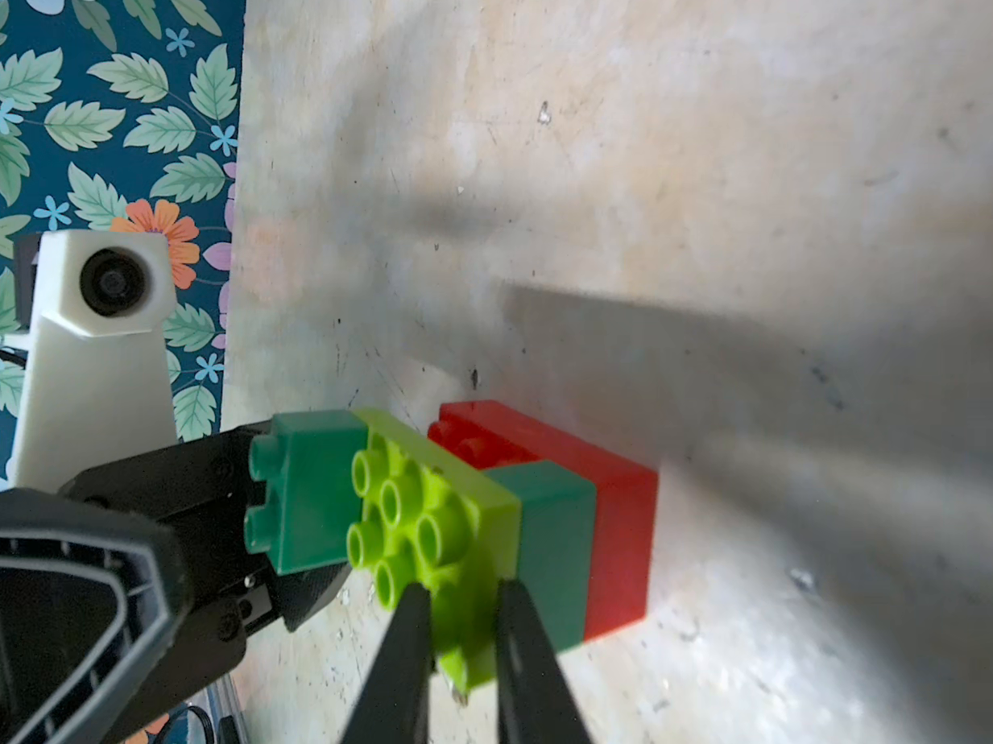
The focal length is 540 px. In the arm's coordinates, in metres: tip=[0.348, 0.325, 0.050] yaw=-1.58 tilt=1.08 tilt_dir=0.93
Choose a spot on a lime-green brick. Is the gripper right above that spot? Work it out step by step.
Lime-green brick: pixel (430, 527)
Where the gripper would land: (610, 563)
Gap right in the picture ~ 0.009 m, ignoring height (the point only appears left of the landing spot because of the viewpoint)
Gap up in the picture ~ 0.017 m
Picture right, in the arm's axes = (cos(yaw), sin(yaw)) = (cos(-1.58), sin(-1.58)) = (-0.009, -1.000)
Picture up, in the arm's axes = (-sin(yaw), cos(yaw)) = (1.000, -0.009)
Move = gap right * picture right + gap up * picture up = 0.009 * (-0.009, -1.000) + 0.017 * (1.000, -0.009) = (0.017, -0.009) m
Goal = tip + move = (0.348, 0.325) + (0.017, -0.009) = (0.365, 0.316) m
Length of the move = sqrt(0.017**2 + (-0.009)**2) = 0.019 m
Lined up (within 0.02 m)? 0.019 < 0.02, so yes
